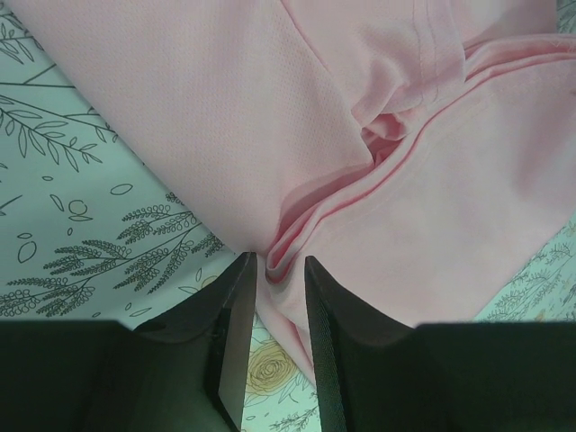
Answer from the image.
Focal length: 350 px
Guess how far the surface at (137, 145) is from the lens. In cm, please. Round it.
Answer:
Looks like 13cm.
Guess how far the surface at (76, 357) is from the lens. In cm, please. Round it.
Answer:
Looks like 3cm.
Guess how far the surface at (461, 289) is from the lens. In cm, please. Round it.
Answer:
Looks like 26cm.
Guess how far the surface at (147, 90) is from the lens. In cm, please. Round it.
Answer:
Looks like 12cm.
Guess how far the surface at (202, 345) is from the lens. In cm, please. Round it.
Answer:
Looks like 6cm.
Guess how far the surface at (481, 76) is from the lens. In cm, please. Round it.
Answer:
Looks like 19cm.
